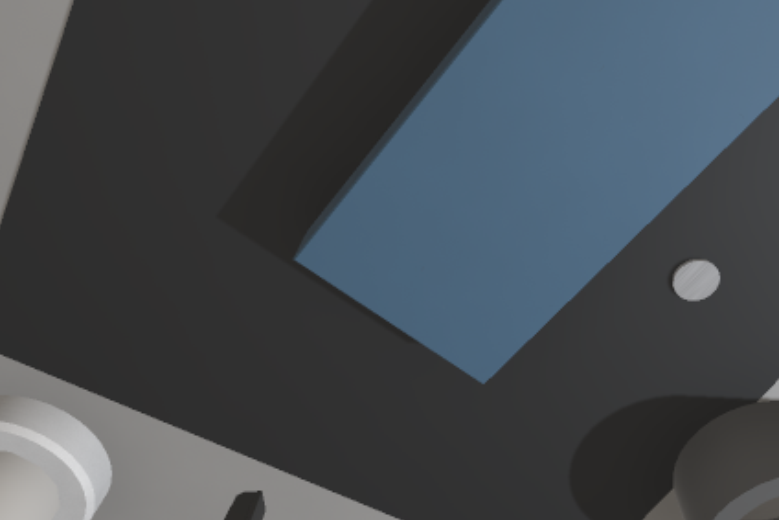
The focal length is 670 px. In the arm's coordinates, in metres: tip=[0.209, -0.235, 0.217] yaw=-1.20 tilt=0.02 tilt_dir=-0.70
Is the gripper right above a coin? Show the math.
Coin: pixel (695, 280)
Going straight down, the gripper lands at: (505, 203)
Error right in the picture ≈ 0.091 m
Error up in the picture ≈ -0.053 m
Picture right, in the arm's axes = (cos(yaw), sin(yaw)) = (cos(-1.20), sin(-1.20)) = (0.362, -0.932)
Picture up, in the arm's axes = (-sin(yaw), cos(yaw)) = (0.932, 0.362)
Move = error right × picture right + error up × picture up = 0.091 × (0.362, -0.932) + (-0.053) × (0.932, 0.362) = (-0.016, -0.104) m
New position = tip + move = (0.209, -0.235) + (-0.016, -0.104) = (0.193, -0.339) m
Length of the move = √((-0.016)² + (-0.104)²) = 0.105 m
Lined up (within 0.02 m)? 0.105 ≥ 0.02, so no
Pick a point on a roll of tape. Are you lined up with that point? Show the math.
Roll of tape: pixel (763, 469)
Going straight down, the gripper lands at: (505, 203)
Error right in the picture ≈ 0.121 m
Error up in the picture ≈ -0.132 m
Picture right, in the arm's axes = (cos(yaw), sin(yaw)) = (cos(-1.20), sin(-1.20)) = (0.362, -0.932)
Picture up, in the arm's axes = (-sin(yaw), cos(yaw)) = (0.932, 0.362)
Move = error right × picture right + error up × picture up = 0.121 × (0.362, -0.932) + (-0.132) × (0.932, 0.362) = (-0.079, -0.161) m
New position = tip + move = (0.209, -0.235) + (-0.079, -0.161) = (0.130, -0.396) m
Length of the move = √((-0.079)² + (-0.161)²) = 0.179 m
Lined up (within 0.02 m)? 0.179 ≥ 0.02, so no
